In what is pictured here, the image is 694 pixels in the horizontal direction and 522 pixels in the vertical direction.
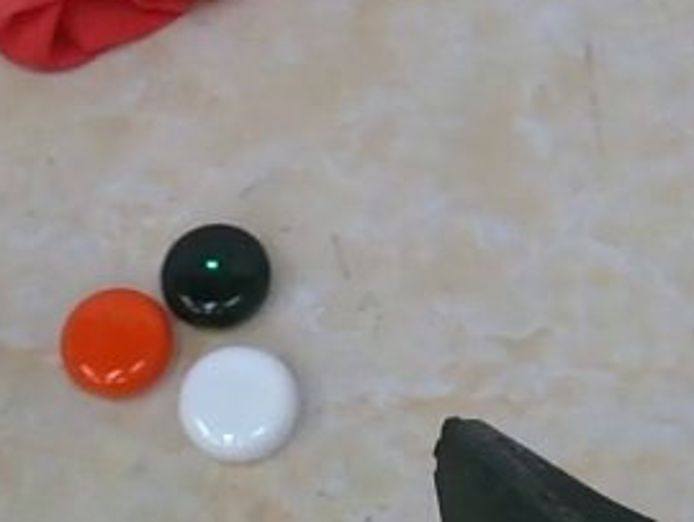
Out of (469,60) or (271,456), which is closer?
(271,456)

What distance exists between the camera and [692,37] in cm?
51.1

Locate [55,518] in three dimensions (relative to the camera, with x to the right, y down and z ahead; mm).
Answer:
(-119, 105, 398)

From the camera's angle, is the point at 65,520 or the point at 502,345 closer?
the point at 65,520

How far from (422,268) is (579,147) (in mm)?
96

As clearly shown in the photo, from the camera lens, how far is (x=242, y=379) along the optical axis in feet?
1.334

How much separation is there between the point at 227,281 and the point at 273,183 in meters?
0.068

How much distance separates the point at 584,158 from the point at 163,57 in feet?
0.702

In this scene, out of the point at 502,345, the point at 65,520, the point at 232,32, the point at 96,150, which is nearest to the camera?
the point at 65,520

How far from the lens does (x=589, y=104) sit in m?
0.493

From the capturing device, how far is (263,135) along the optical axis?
1.610ft

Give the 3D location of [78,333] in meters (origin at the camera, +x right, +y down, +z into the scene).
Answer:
(-0.114, 0.030, 0.415)

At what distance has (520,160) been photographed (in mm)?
479

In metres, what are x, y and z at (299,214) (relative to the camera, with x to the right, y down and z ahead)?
(-0.023, -0.021, 0.467)

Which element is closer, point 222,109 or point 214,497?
point 214,497

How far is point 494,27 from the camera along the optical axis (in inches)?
20.41

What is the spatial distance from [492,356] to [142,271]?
15.9 cm

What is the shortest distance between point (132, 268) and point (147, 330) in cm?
4.9

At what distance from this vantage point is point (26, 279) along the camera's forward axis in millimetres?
454

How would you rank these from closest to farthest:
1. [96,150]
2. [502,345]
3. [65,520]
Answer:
[65,520] → [502,345] → [96,150]

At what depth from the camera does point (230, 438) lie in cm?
39.7

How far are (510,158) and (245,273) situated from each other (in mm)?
138

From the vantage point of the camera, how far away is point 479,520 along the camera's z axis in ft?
0.418
